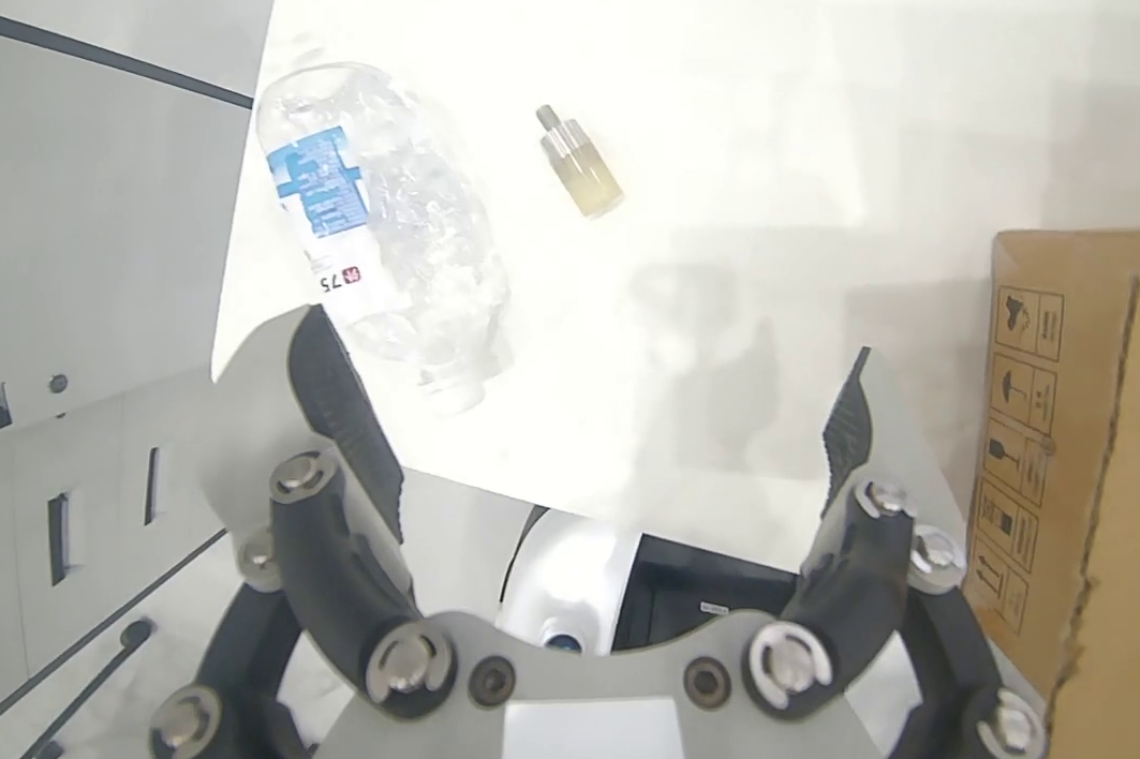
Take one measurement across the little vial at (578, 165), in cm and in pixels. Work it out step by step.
True span: about 6.5 cm
Edge pixels: (540, 107), (608, 210)
Apparent span = sqrt((608 - 540)^2 + (210 - 107)^2) = 123 px
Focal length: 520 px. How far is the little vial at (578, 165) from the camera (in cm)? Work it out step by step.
Depth = focal length * true span / apparent span = 520 * 6.5 / 123 = 27.5 cm
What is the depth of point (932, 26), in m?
0.27
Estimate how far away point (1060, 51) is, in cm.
26.6
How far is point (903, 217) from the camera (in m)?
0.28
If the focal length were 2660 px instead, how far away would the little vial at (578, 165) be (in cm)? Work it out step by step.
Depth = focal length * true span / apparent span = 2660 * 6.5 / 123 = 140.6 cm
